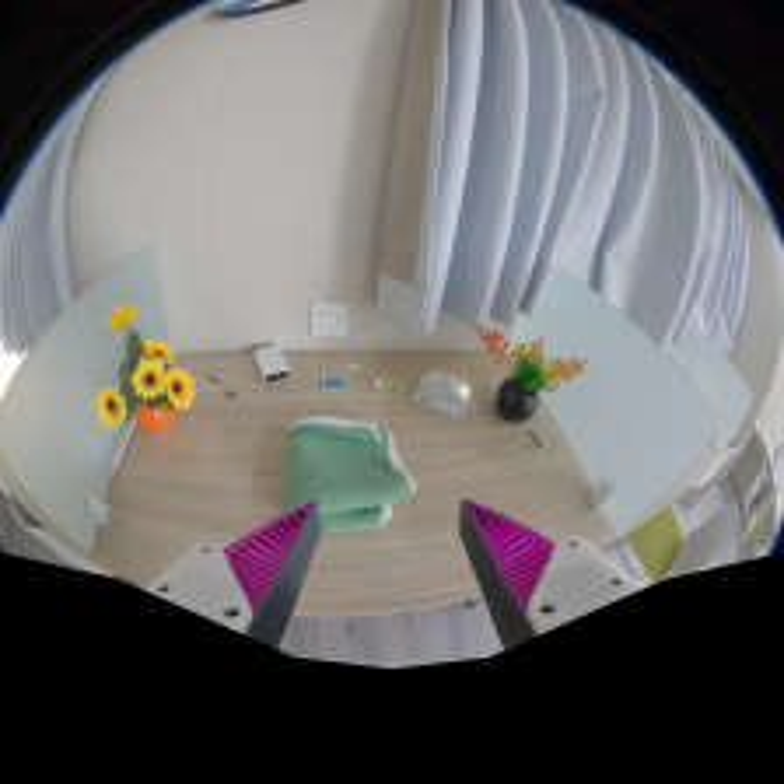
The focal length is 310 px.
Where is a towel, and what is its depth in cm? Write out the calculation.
Pixel: (355, 470)
Edge pixels: (288, 474), (407, 474)
Apparent span = 407 - 288 = 119 px
Real span: about 18.3 cm
Depth = focal length * real span / apparent span = 310 * 18.3 / 119 = 47.7 cm
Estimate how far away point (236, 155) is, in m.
0.416
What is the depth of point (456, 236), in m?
0.573
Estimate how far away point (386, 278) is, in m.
0.601
